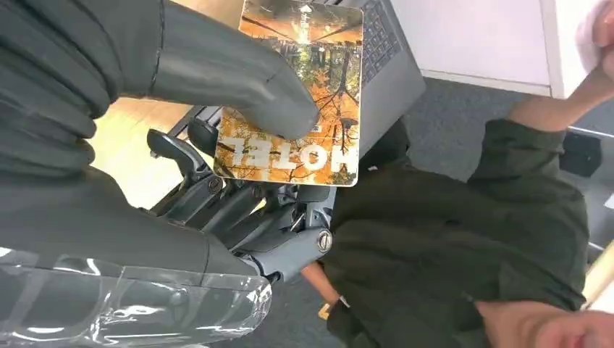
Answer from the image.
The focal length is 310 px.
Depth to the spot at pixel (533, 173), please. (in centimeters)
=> 51.0 cm
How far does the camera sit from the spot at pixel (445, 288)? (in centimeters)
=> 49.4 cm
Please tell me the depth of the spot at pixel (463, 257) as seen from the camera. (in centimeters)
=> 50.1 cm
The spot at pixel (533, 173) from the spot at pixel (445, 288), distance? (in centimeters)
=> 23.8 cm
